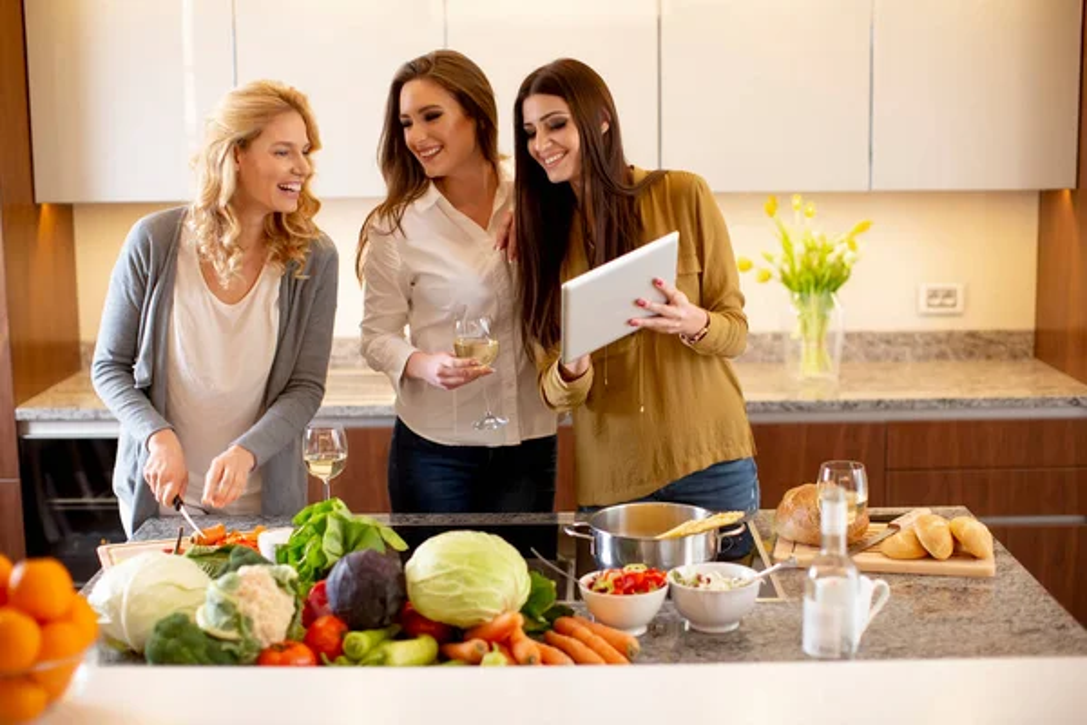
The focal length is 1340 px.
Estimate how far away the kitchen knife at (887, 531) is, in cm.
223.0
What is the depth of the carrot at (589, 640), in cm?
178.3
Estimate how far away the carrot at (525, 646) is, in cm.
170.9
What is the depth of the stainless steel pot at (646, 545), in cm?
208.2
